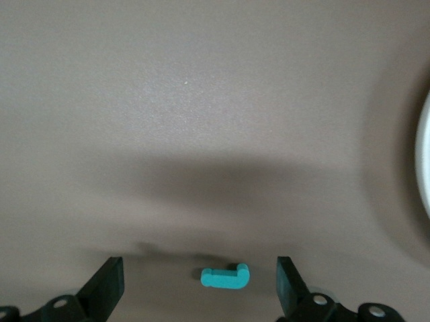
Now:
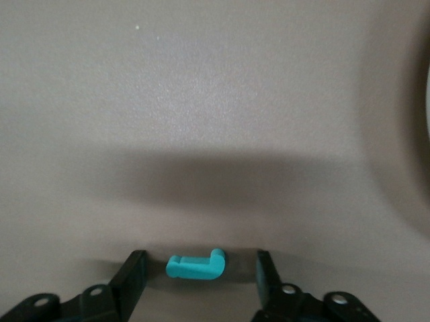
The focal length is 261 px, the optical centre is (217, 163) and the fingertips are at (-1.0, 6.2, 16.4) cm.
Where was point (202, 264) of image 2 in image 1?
[231, 276]
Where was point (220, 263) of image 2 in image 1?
[246, 275]
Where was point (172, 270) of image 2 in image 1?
[205, 280]
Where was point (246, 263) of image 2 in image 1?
[265, 267]
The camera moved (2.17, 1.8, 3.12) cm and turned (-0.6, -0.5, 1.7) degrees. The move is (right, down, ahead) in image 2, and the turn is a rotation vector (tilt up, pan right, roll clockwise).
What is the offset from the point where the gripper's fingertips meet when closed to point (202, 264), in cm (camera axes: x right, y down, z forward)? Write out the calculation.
In image 1: (231, 276)
Lens distortion: small
Corrected for the turn = (231, 276) rotated by (0.6, 0.5, -1.7) degrees = (237, 272)
Shift in x = 237 - 202 = 35 px
Pixels from centre = 237 - 217 = 20 px
Depth = (focal length * move right - pixels from centre * move ahead) / shift = (261 * 2.17 - 20 * 3.12) / 35 = (566.37 - 62.4) / 35 = 503.97 / 35 = 14.4 cm
Right of the camera = (x - centre x) * depth / focal length = (202 - 217) * 14.4 / 261 = -0.8 cm
Down from the camera = (y - centre y) * depth / focal length = (264 - 163) * 14.4 / 261 = 5.6 cm
From the fingertips = (right, down, depth) - fingertips = (-0.8, 5.6, 14.4) - (-1.0, 6.2, 16.4) = (0.2, -0.6, -2.0) cm
Would the fingertips close on that exact spot? yes
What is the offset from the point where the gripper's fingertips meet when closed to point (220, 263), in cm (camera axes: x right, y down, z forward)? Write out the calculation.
In image 1: (246, 275)
Lens distortion: small
Corrected for the turn = (246, 275) rotated by (0.6, 0.5, -1.7) degrees = (251, 271)
Shift in x = 251 - 220 = 31 px
Pixels from centre = 251 - 217 = 34 px
Depth = (focal length * move right - pixels from centre * move ahead) / shift = (261 * 2.17 - 34 * 3.12) / 31 = (566.37 - 106.08) / 31 = 460.29 / 31 = 14.8 cm
Right of the camera = (x - centre x) * depth / focal length = (220 - 217) * 14.8 / 261 = 0.2 cm
Down from the camera = (y - centre y) * depth / focal length = (263 - 163) * 14.8 / 261 = 5.7 cm
From the fingertips = (right, down, depth) - fingertips = (0.2, 5.7, 14.8) - (-1.0, 6.2, 16.4) = (1.2, -0.5, -1.6) cm
Would the fingertips close on that exact spot? yes
